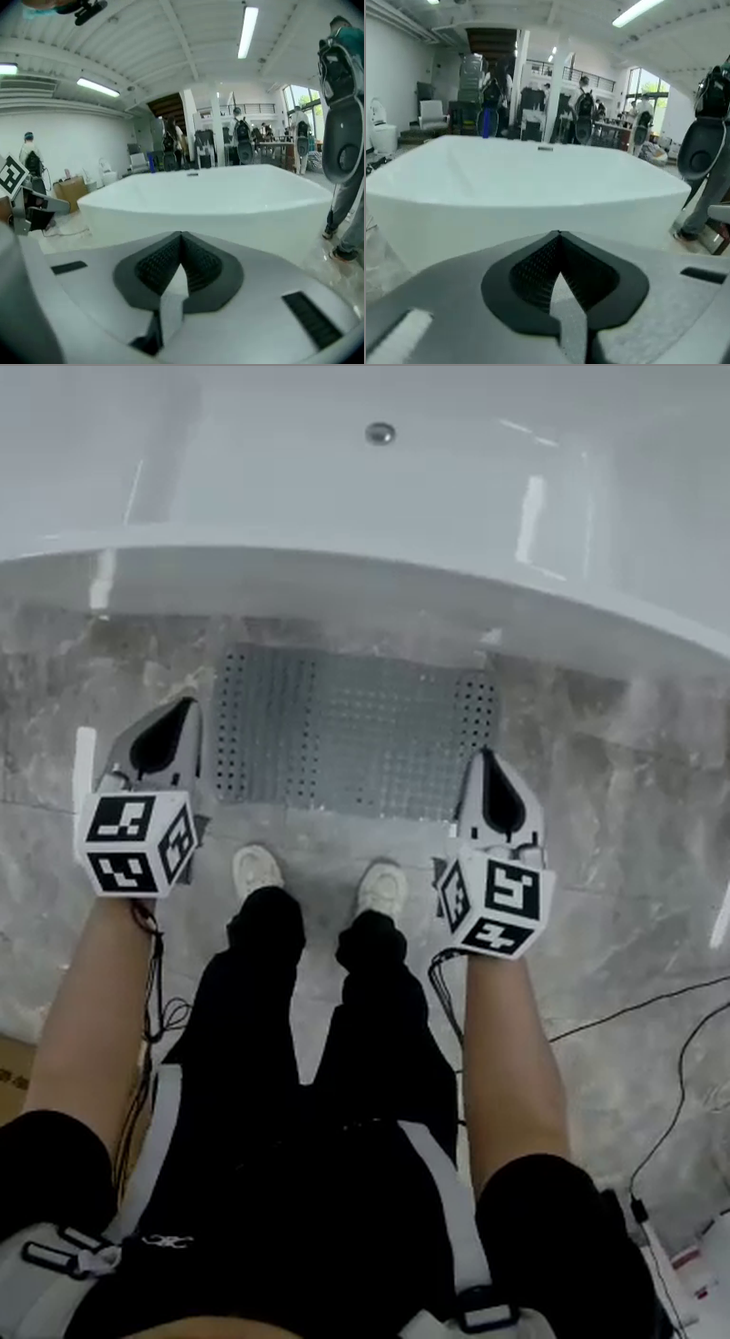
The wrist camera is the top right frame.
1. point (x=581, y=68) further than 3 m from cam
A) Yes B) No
A
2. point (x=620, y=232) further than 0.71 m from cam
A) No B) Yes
A
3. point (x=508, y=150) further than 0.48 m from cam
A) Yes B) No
A
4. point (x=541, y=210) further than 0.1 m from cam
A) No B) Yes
B
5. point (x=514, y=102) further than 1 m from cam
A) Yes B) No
A
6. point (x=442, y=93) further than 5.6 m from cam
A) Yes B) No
B
